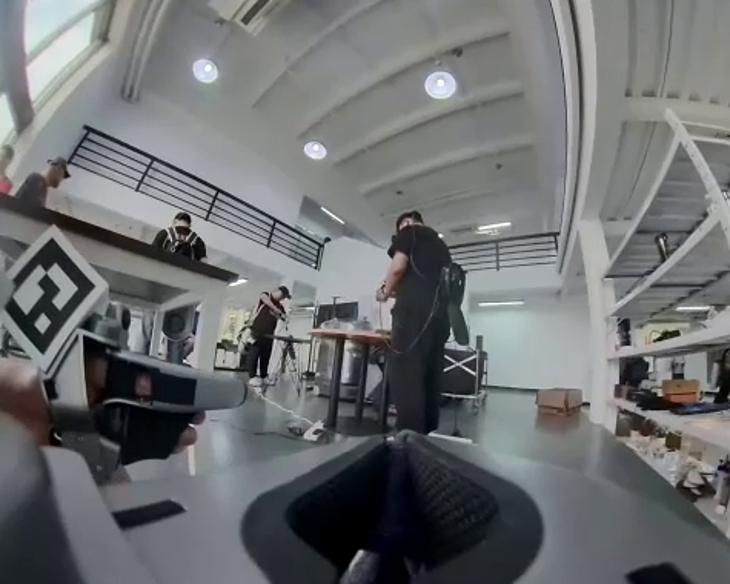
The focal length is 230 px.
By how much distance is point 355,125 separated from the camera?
5354 mm

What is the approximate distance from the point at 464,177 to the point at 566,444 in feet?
22.216

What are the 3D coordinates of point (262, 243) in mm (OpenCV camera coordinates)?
(-2480, -1188, 5443)

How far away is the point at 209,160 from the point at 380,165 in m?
4.456

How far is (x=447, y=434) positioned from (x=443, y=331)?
0.935 metres

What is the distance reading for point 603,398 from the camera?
1.436 m

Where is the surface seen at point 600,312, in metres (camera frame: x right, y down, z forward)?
(2.457, 0.147, 1.716)

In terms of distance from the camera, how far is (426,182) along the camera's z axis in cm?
655.9

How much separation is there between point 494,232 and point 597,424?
707.3 centimetres

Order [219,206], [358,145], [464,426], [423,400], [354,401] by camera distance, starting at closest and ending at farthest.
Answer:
[423,400] < [464,426] < [354,401] < [219,206] < [358,145]

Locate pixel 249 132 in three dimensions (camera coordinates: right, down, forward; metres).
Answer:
(-3.027, -4.136, 5.250)

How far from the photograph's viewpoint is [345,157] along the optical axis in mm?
6423

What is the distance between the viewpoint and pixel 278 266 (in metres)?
5.667

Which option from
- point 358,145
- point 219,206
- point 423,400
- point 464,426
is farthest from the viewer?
point 358,145

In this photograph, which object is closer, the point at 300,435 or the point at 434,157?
the point at 300,435

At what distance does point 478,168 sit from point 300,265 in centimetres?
550.7

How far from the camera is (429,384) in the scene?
131.1 cm

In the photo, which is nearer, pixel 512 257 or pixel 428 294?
pixel 428 294

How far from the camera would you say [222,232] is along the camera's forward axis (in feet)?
15.673

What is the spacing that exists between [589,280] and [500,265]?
3212 mm

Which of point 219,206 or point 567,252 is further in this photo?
point 219,206

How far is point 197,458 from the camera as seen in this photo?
2.709ft

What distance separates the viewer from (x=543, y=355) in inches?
175.12
